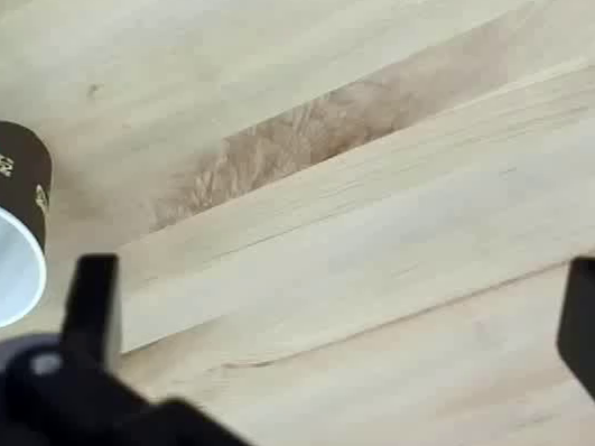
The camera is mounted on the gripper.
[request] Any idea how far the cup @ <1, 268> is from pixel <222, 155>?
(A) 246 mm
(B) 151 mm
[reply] (B) 151 mm
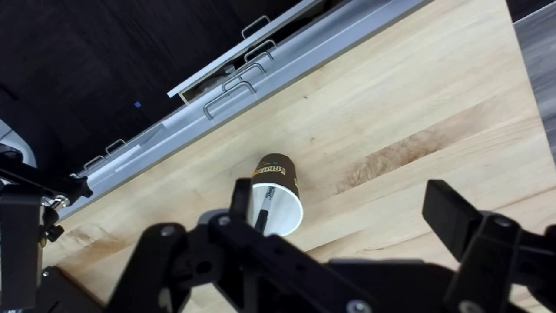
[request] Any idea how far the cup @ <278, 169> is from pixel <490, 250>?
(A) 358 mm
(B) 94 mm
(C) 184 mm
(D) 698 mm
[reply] (A) 358 mm
